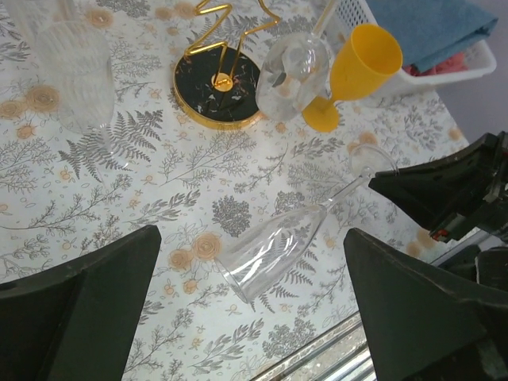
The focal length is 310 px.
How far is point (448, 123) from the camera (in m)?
0.658
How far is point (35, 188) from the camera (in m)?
0.395
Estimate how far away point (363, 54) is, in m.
0.456
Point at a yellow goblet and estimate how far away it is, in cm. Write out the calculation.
Position in the image: (353, 78)
Endpoints: (305, 120), (390, 34)
Size in pixels = sqrt((390 - 305)**2 + (120 - 34)**2) = 121 px
True size ~ 18.3 cm
Depth = focal length * true size / size in pixels = 310 * 18.3 / 121 = 46.9 cm
